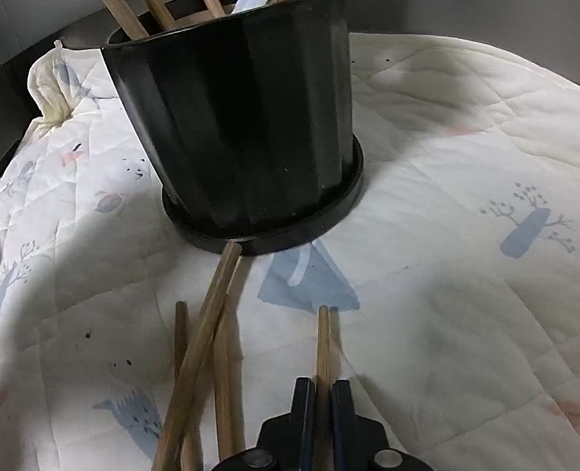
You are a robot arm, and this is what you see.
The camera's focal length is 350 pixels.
the surface at (89, 99) depth (from camera):
339 millimeters.
the surface at (184, 258) depth (from camera):
175 millimeters.
the surface at (184, 258)–the surface at (152, 184) distance:
75 millimeters.
range to the surface at (542, 416):
96 millimeters.
the surface at (228, 224) z-depth:
159 millimeters.
true distance the surface at (89, 99) to the surface at (228, 224):
315 millimeters.
the surface at (247, 74) depth estimate:
106 millimeters.
sensor-to-surface at (326, 56) distance:
117 millimeters.
